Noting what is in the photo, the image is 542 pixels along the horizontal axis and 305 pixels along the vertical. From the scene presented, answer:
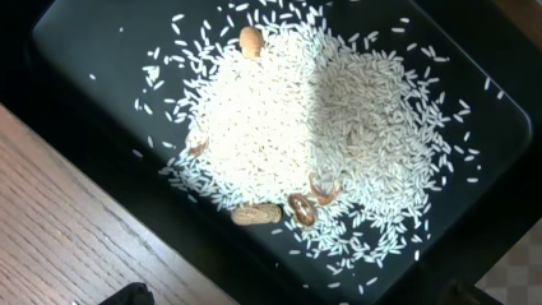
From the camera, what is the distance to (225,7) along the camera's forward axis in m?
0.225

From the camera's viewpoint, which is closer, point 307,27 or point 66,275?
point 307,27

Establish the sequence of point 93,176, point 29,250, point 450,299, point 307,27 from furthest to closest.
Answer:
point 29,250, point 307,27, point 93,176, point 450,299

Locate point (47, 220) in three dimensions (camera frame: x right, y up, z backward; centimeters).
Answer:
(-13.0, -4.0, -24.7)

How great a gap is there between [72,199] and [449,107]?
0.728ft

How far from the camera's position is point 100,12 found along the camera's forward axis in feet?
0.750

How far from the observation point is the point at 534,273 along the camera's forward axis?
9.26 inches

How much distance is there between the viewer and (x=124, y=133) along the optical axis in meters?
0.236

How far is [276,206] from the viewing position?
23.5 centimetres

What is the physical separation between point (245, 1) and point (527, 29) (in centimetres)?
15.6

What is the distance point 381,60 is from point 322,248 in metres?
0.111

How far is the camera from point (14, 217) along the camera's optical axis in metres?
0.248

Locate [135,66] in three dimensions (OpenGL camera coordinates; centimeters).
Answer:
(-7.3, 4.7, -23.1)

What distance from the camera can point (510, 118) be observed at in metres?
0.226

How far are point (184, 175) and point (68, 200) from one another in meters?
0.071

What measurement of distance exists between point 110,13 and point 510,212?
24.0cm

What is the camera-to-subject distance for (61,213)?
24.7 cm

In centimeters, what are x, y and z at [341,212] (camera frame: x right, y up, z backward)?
(4.0, -3.4, -23.5)

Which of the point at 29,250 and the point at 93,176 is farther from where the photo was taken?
the point at 29,250

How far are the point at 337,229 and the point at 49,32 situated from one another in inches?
7.58

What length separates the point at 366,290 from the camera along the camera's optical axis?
0.241 metres

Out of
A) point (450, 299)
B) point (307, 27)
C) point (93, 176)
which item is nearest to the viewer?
point (450, 299)
